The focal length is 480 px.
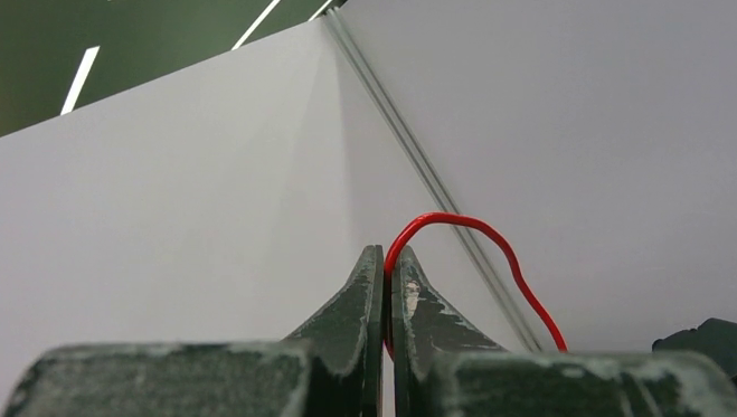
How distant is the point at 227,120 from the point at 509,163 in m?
0.55

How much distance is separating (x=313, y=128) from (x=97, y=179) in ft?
1.32

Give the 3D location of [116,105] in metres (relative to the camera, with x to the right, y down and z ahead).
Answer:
(-0.385, -0.159, 0.756)

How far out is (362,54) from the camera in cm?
106.1

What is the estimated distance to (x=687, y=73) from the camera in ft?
2.29

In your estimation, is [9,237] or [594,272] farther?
[594,272]

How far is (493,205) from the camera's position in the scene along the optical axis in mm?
1048

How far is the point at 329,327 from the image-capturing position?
0.09 metres

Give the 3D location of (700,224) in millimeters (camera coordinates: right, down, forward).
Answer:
(573, 27, 797)

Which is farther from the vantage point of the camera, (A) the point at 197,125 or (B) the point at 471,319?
(B) the point at 471,319

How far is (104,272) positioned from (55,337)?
3.82 inches

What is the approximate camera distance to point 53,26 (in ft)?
8.72

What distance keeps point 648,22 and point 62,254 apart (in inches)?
35.31

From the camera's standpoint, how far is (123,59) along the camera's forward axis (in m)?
3.22

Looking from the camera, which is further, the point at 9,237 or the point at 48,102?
the point at 48,102

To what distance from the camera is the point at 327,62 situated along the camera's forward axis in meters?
1.05

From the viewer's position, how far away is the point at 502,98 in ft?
2.98

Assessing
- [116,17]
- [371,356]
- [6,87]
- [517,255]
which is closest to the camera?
[371,356]

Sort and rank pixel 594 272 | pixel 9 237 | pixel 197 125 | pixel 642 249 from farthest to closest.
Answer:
pixel 594 272, pixel 642 249, pixel 197 125, pixel 9 237

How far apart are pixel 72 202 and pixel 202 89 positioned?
0.940 ft

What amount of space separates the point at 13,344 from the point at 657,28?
0.97m

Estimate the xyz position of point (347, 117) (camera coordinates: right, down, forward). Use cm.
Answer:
(-4.4, -19.5, 103.6)

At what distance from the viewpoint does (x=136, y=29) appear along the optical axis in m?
3.12
